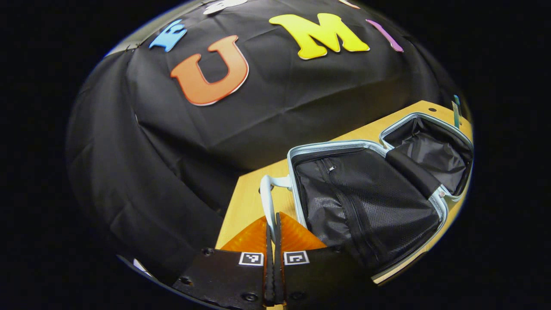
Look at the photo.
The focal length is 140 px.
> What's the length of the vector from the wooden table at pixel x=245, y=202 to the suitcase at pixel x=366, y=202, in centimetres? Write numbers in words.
thirty-three centimetres
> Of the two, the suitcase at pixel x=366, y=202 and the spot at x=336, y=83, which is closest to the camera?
the suitcase at pixel x=366, y=202
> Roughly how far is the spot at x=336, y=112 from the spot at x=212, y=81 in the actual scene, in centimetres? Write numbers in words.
forty-five centimetres
